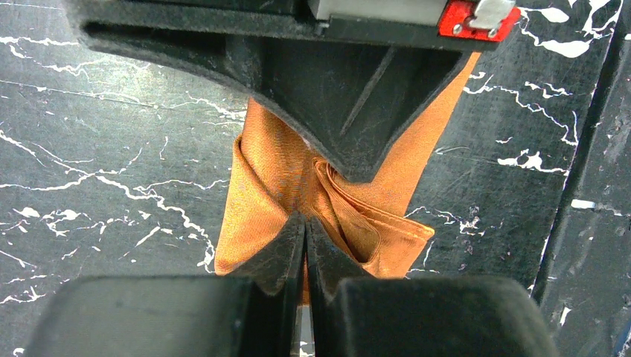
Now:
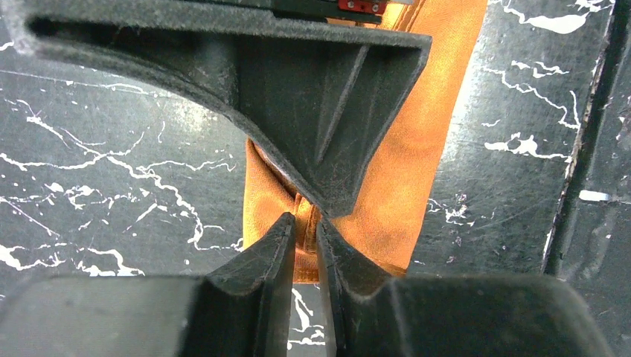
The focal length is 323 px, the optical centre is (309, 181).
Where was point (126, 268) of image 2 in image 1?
hidden
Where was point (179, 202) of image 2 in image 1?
[187, 224]
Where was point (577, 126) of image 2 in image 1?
[575, 143]
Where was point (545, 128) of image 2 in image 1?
[550, 145]
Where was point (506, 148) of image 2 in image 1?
[516, 163]
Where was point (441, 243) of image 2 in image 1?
[455, 252]
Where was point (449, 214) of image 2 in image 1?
[462, 225]
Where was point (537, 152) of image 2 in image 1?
[542, 166]
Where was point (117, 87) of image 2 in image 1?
[106, 96]
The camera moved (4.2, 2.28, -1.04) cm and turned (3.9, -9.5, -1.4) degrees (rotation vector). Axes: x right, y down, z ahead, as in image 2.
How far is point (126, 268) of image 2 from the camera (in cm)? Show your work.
Match in image 1: hidden, so can't triangulate
Estimated depth ≈ 21.3 cm
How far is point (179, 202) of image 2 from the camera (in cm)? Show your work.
Match in image 1: (187, 224)
Lens distortion: small
Without the rotation = (187, 224) rotated by (-3.9, 9.5, 1.4) degrees = (243, 242)
Parallax in x = 243 − 179 = 64 px
Pixels from centre = 243 − 309 = -66 px
Depth = (focal length × move right − pixels from centre × move ahead) / parallax = (323 × 4.2 − (-66) × (-1.04)) / 64 = (1356.6 − 68.64) / 64 = 1287.96 / 64 = 20.1 cm
